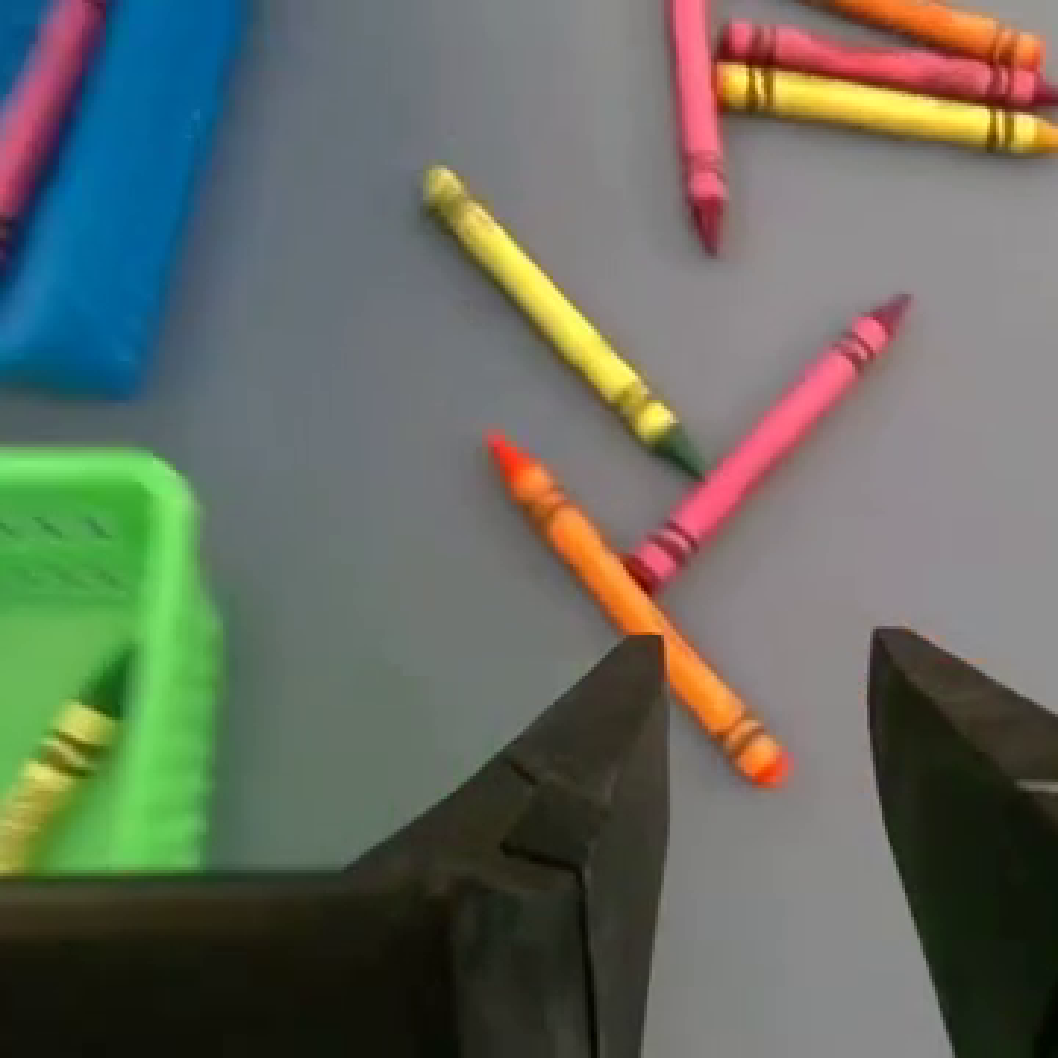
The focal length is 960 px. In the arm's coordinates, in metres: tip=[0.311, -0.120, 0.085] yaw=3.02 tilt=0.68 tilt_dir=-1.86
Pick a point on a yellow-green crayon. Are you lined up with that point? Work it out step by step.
Yellow-green crayon: at (48, 771)
Where the gripper would land if it went straight down: (662, 752)
Error right in the image ≈ -0.112 m
Error up in the image ≈ -0.006 m
Image right, in the arm's axes = (cos(yaw), sin(yaw)) = (cos(3.02), sin(3.02)) = (-0.993, 0.121)
Image up, in the arm's axes = (-sin(yaw), cos(yaw)) = (-0.121, -0.993)
Move = error right × image right + error up × image up = -0.112 × (-0.993, 0.121) + (-0.006) × (-0.121, -0.993) = (0.112, -0.008) m
New position = tip + move = (0.311, -0.120) + (0.112, -0.008) = (0.423, -0.128) m
Length of the move = √(0.112² + (-0.008)²) = 0.112 m
Lined up (within 0.02 m)? 0.112 ≥ 0.02, so no
